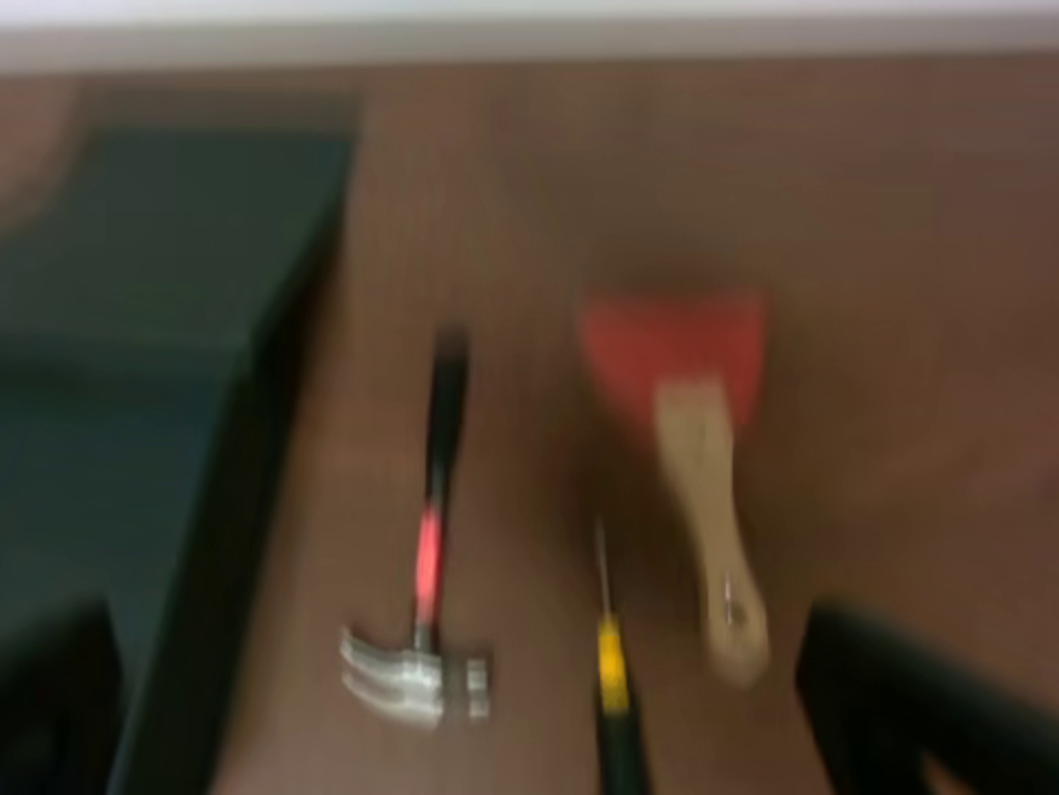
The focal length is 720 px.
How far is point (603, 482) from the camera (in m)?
0.351
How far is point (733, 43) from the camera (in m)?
0.488
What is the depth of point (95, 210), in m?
0.433
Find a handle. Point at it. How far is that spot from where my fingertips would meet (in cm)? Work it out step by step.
Where the fingertips would meet: at (451, 657), depth ≈ 9.5 cm
Handle: at (691, 407), depth ≈ 34.9 cm
Ahead = object depth − fingertip depth = 34.9 − 9.5 = 25.4 cm
Right of the fingertips ≈ 11.7 cm
Down from the fingertips ≈ -2.9 cm
Straight-line distance = √(ahead² + right² + down²) = √(25.4² + 11.7² + (-2.9)²) = 28.1 cm
